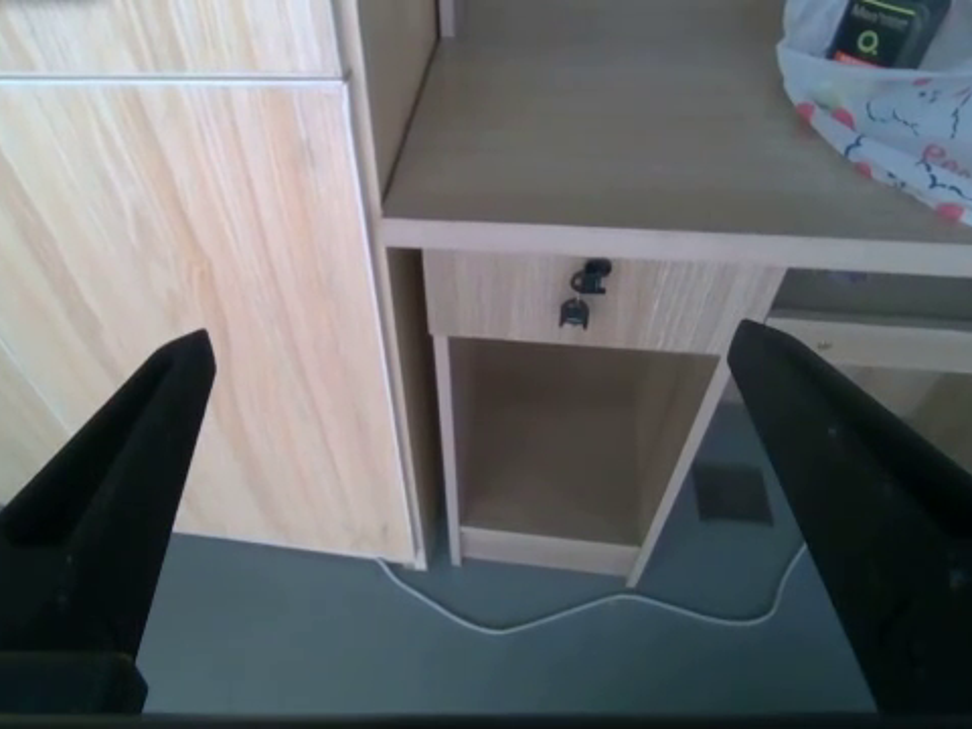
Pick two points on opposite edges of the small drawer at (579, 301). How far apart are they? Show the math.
Real size ≈ 27.0 cm
Endpoints: (428, 294), (765, 311)
Size in pixels = √((765 - 428)² + (311 - 294)²) = 337 px
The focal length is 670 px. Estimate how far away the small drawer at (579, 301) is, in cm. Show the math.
Depth = focal length · real size / size in pixels = 670 · 27.0 / 337 = 53.7 cm
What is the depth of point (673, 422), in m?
0.754
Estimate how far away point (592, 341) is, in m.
0.580
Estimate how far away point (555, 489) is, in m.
0.952
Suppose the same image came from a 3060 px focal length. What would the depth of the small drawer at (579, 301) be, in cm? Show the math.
Depth = focal length · real size / size in pixels = 3060 · 27.0 / 337 = 245.2 cm
